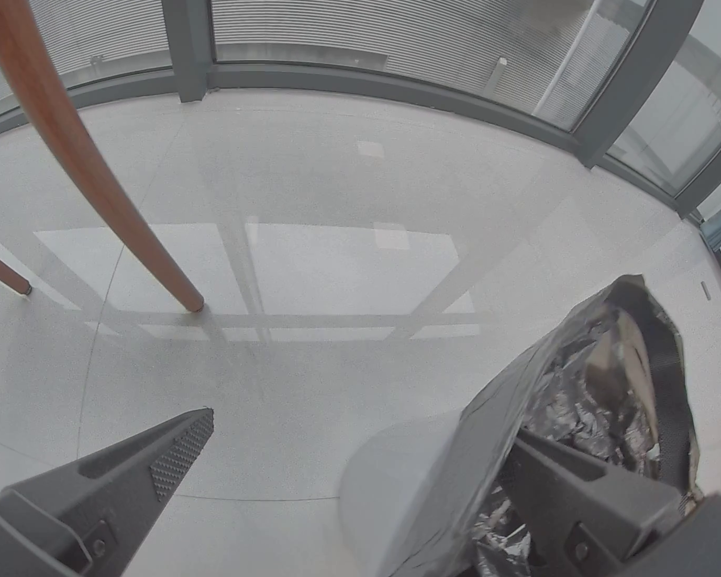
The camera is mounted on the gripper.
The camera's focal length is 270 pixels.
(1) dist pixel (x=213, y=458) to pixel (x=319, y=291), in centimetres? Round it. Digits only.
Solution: 26
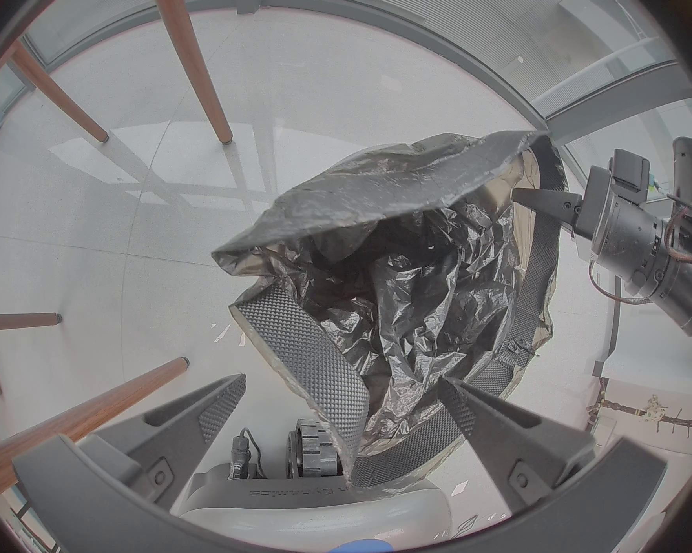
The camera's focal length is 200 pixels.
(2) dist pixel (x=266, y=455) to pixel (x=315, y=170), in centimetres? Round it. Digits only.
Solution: 58
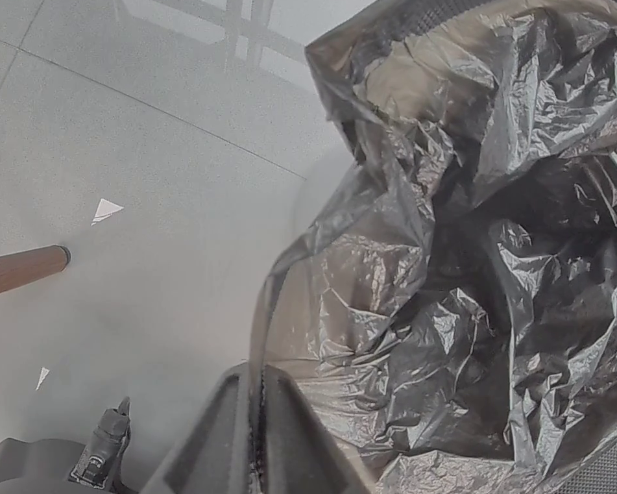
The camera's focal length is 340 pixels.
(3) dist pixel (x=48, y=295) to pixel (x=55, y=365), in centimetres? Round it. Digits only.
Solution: 9
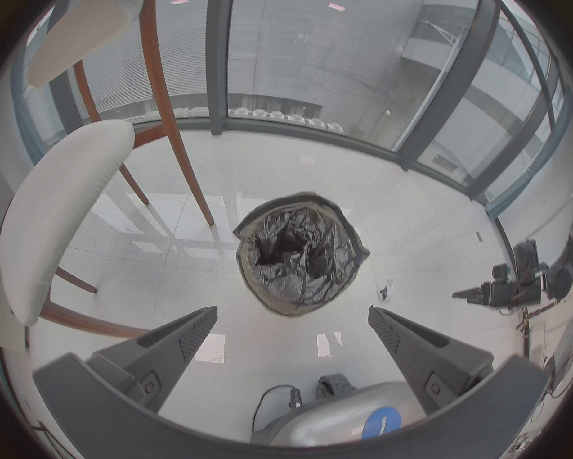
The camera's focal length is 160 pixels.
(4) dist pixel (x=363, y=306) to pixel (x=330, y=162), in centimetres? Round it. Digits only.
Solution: 80
